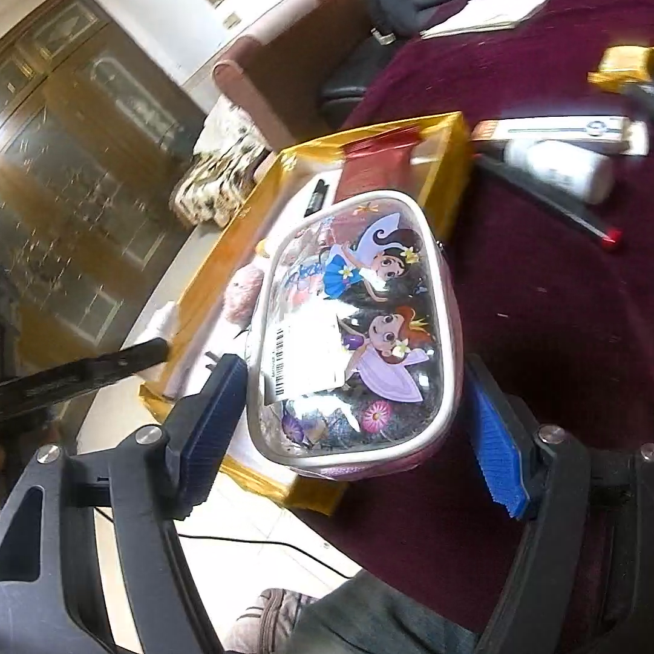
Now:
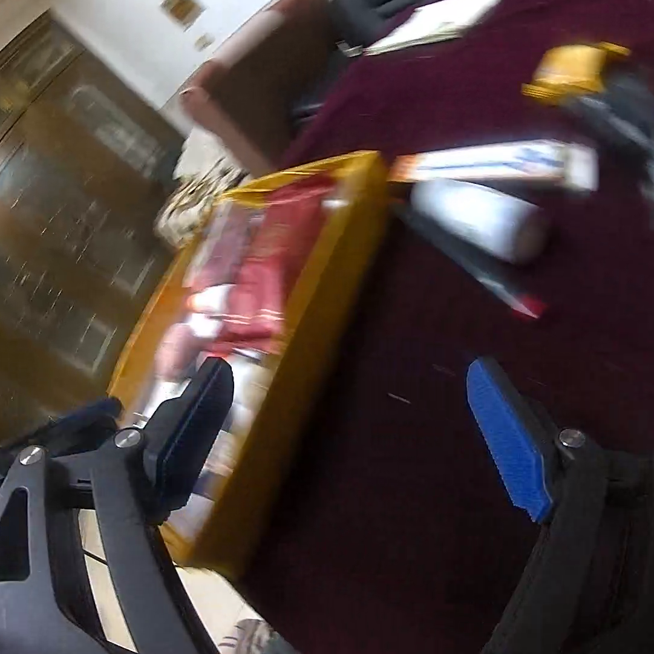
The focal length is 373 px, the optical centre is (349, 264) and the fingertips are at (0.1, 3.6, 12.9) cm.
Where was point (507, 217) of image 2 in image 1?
[591, 167]
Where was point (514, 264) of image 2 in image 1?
[590, 204]
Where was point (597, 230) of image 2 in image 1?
[652, 183]
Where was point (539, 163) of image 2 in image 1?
[607, 132]
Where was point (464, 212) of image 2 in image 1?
[551, 162]
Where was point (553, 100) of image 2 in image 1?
[609, 86]
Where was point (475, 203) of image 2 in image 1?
[563, 155]
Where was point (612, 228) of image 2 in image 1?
out of view
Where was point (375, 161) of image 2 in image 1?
[458, 120]
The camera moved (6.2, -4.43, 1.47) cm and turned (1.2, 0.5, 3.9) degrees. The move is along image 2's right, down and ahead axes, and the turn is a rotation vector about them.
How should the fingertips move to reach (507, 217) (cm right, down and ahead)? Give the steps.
Match in image 1: (591, 167)
Lens distortion: too large to triangulate
Depth ≈ 18.2 cm
Right of the camera ≈ 8.3 cm
Down from the camera ≈ -2.5 cm
Offset = (right, down, depth) - fingertips = (8.3, -2.5, 18.2) - (0.1, 3.6, 12.9) = (8.2, -6.1, 5.3) cm
Is that point where the fingertips would close? no
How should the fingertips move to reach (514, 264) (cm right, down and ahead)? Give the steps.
Match in image 1: (590, 204)
Lens distortion: too large to triangulate
Depth ≈ 18.9 cm
Right of the camera ≈ 9.0 cm
Down from the camera ≈ 0.0 cm
Offset = (right, down, depth) - fingertips = (9.0, 0.0, 18.9) - (0.1, 3.6, 12.9) = (8.9, -3.6, 6.0) cm
Is that point where the fingertips would close? no
